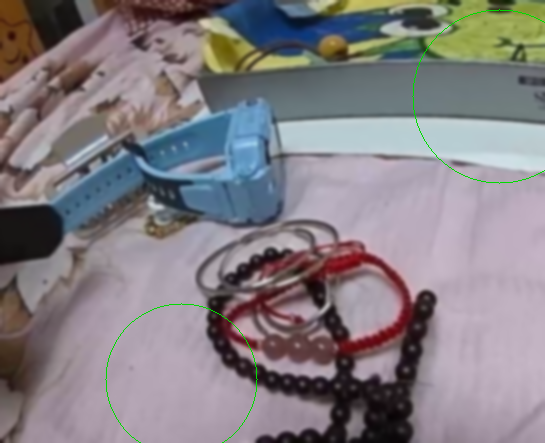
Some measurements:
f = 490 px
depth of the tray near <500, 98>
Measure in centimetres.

20.7

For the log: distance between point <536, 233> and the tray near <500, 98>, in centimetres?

8.3

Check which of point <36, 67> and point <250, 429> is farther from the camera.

point <36, 67>

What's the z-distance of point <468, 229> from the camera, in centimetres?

16.4

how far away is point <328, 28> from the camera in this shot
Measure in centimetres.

37.5

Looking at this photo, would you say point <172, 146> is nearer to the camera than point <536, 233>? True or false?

False.

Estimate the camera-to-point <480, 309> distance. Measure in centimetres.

13.6

